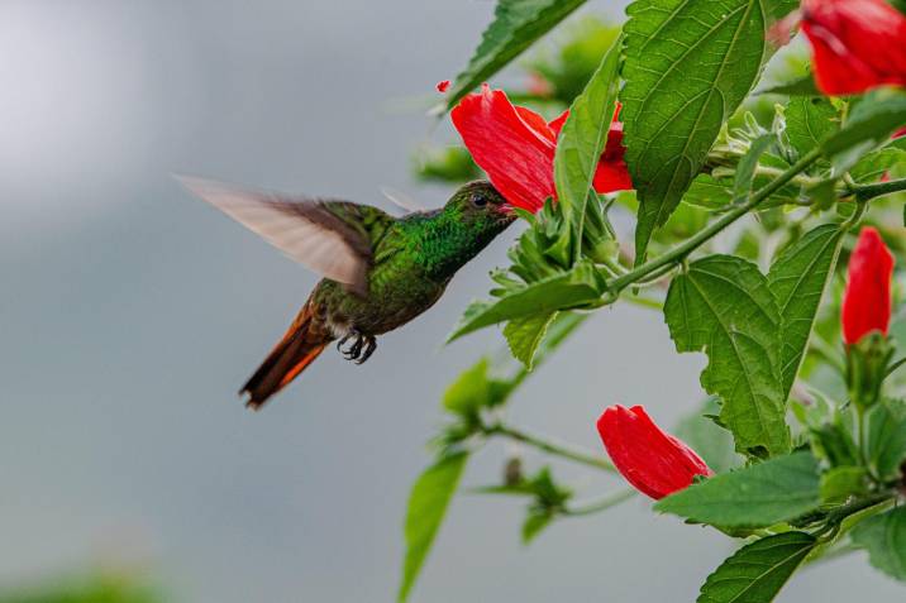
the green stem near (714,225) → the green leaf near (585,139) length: 4 centimeters
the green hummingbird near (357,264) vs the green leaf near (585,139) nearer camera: The green leaf
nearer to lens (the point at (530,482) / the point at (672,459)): The point at (672,459)
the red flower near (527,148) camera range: 56 centimeters
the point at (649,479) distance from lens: 56 centimeters
